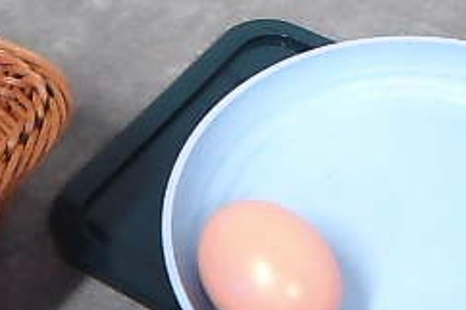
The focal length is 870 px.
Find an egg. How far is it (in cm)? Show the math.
Location: (270, 270)
Opposite edges: (201, 238), (340, 308)
Span in pixels = √((340 − 201)² + (308 − 238)²) = 156 px
True span ≈ 5.4 cm
Depth = focal length × true span / span in pixels = 870 × 5.4 / 156 = 30.1 cm
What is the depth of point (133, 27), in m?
0.44
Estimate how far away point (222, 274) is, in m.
0.29
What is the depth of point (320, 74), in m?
0.38
